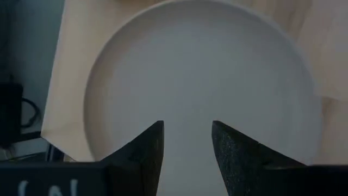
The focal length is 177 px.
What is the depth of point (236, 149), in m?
0.07
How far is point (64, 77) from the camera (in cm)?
21.7
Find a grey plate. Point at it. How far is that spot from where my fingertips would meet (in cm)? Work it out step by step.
Where the fingertips would meet: at (191, 130), depth ≈ 11.0 cm
Grey plate: at (201, 71), depth ≈ 19.3 cm
Ahead = object depth - fingertip depth = 19.3 - 11.0 = 8.3 cm
Right of the fingertips ≈ 1.9 cm
Down from the fingertips ≈ -5.0 cm
Distance = √(ahead² + right² + down²) = √(8.3² + 1.9² + (-5.0)²) = 9.9 cm
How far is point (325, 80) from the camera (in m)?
0.15
